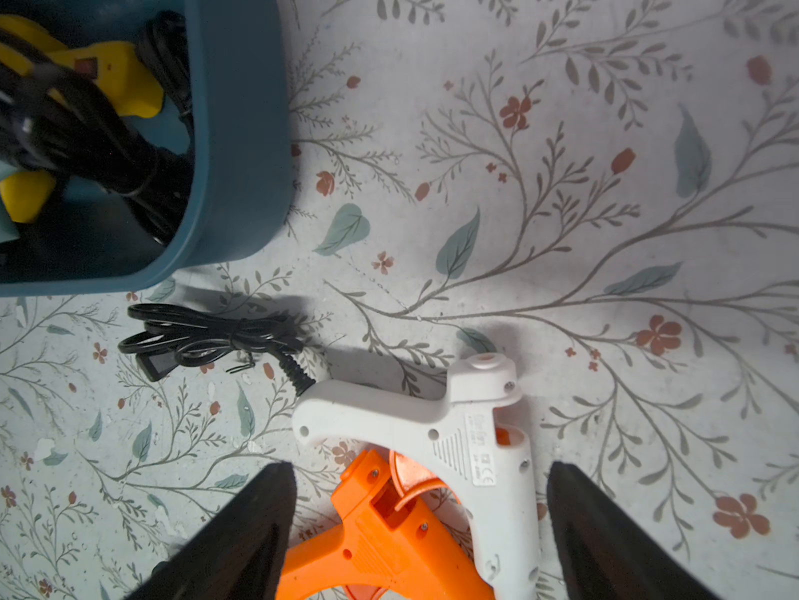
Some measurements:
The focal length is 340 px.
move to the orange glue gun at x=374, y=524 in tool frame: Left: 0.023 m; down: 0.077 m; forward: 0.035 m.
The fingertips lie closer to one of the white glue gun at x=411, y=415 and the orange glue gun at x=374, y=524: the white glue gun.
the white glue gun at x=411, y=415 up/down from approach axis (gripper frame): Down: 0.027 m.
